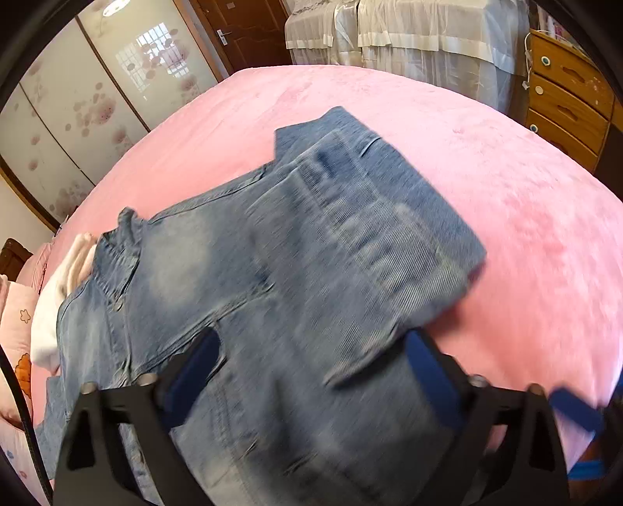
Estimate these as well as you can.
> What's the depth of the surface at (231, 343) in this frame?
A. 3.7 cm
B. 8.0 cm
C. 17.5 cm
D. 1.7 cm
C. 17.5 cm
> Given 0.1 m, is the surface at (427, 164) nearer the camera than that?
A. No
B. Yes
A. No
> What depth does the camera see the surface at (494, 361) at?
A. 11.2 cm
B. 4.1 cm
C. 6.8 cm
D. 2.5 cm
A. 11.2 cm
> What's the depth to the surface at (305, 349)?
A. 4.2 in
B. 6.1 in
B. 6.1 in
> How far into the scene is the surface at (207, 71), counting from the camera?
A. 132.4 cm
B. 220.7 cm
A. 132.4 cm
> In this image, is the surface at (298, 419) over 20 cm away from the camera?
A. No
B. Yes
A. No
